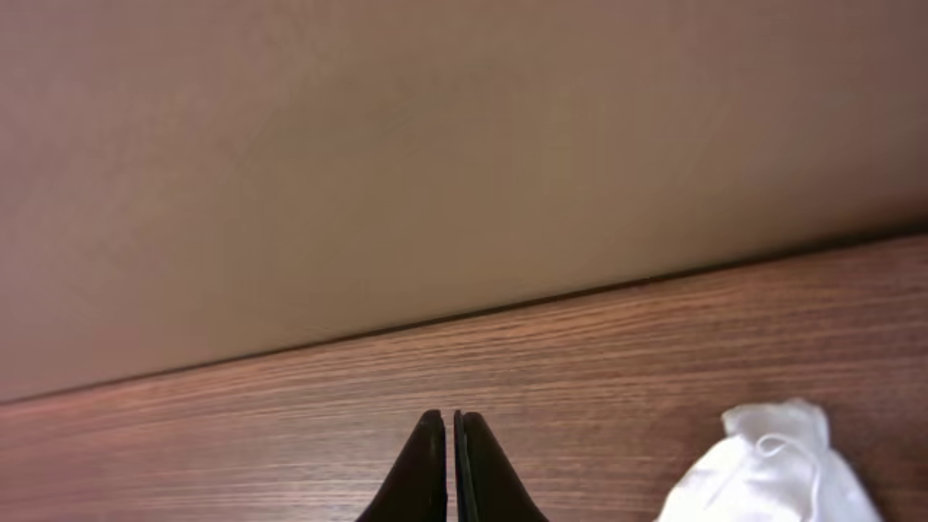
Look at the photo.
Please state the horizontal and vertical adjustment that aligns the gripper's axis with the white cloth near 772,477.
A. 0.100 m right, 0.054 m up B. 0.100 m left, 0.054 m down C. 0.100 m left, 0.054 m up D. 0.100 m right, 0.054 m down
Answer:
D. 0.100 m right, 0.054 m down
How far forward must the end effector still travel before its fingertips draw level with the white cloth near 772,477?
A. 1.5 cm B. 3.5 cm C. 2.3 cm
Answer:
B. 3.5 cm
